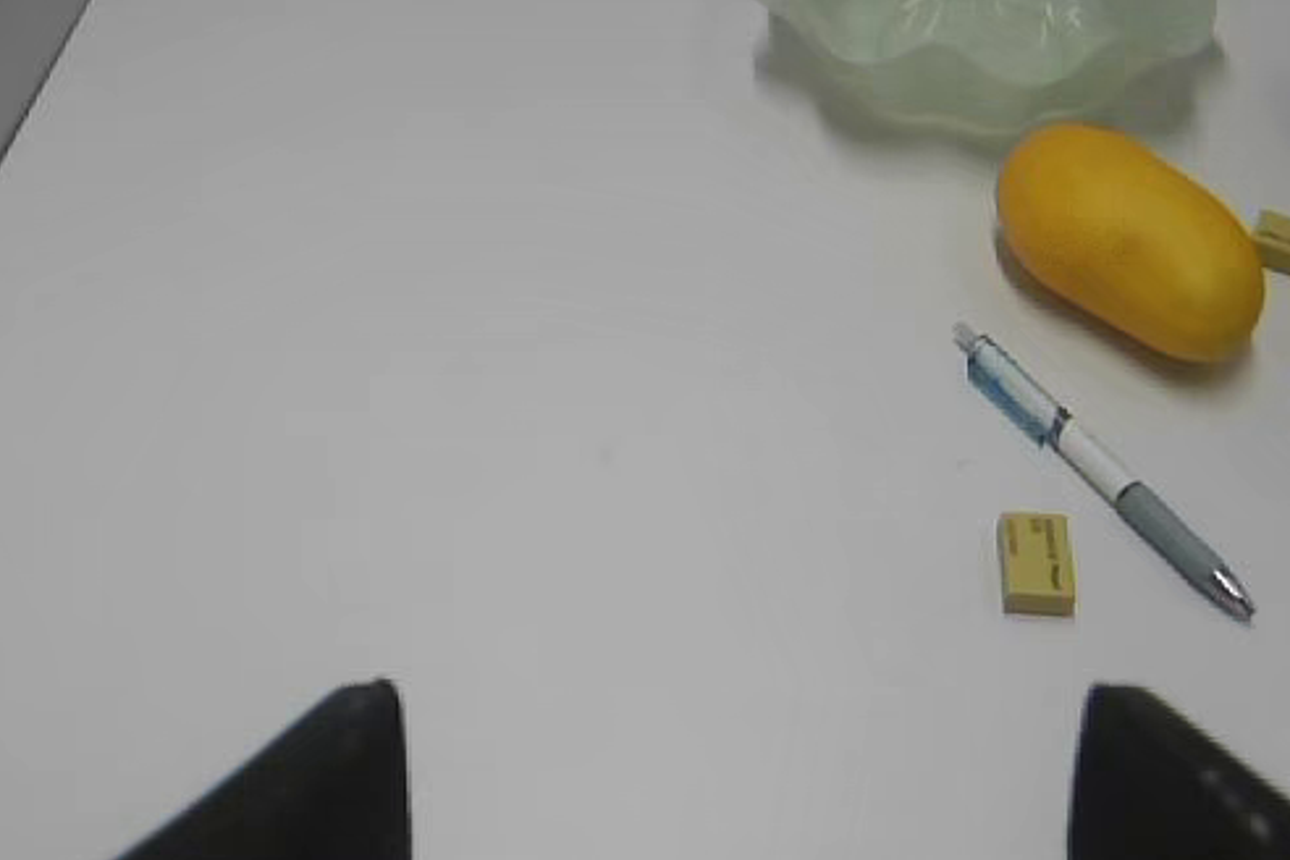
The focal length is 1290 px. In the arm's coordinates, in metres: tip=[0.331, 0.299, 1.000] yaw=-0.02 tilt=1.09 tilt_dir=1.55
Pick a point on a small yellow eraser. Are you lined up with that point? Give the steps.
Small yellow eraser: pixel (1034, 554)
Where the gripper would land if it went straight down: below the image
Error right in the image ≈ 0.101 m
Error up in the image ≈ 0.188 m
Image right, in the arm's axes = (cos(yaw), sin(yaw)) = (cos(-0.02), sin(-0.02)) = (1.000, -0.020)
Image up, in the arm's axes = (-sin(yaw), cos(yaw)) = (0.020, 1.000)
Move = error right × image right + error up × image up = 0.101 × (1.000, -0.020) + 0.188 × (0.020, 1.000) = (0.105, 0.186) m
Target = tip + move = (0.331, 0.299) + (0.105, 0.186) = (0.436, 0.485) m
Distance to move = √(0.105² + 0.186²) = 0.214 m
Lined up (within 0.02 m)? 0.214 ≥ 0.02, so no
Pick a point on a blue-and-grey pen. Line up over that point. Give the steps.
Blue-and-grey pen: pixel (1000, 378)
Where the gripper would land if it went straight down: below the image
Error right in the image ≈ 0.102 m
Error up in the image ≈ 0.269 m
Image right, in the arm's axes = (cos(yaw), sin(yaw)) = (cos(-0.02), sin(-0.02)) = (1.000, -0.020)
Image up, in the arm's axes = (-sin(yaw), cos(yaw)) = (0.020, 1.000)
Move = error right × image right + error up × image up = 0.102 × (1.000, -0.020) + 0.269 × (0.020, 1.000) = (0.107, 0.267) m
Target = tip + move = (0.331, 0.299) + (0.107, 0.267) = (0.438, 0.566) m
Distance to move = √(0.107² + 0.267²) = 0.288 m
Lined up before moving (within 0.02 m)? 0.288 ≥ 0.02, so no
